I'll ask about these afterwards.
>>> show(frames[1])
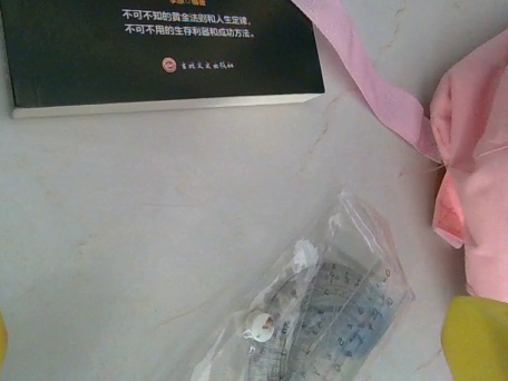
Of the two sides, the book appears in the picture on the left.
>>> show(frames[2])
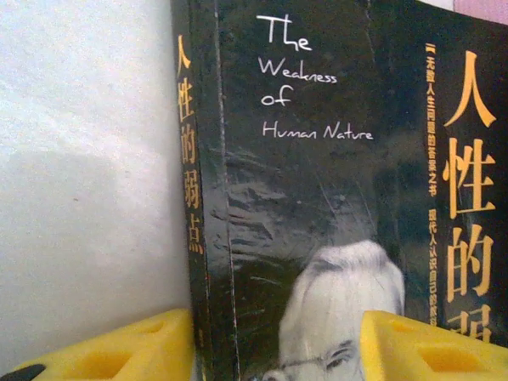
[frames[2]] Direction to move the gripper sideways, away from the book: left.
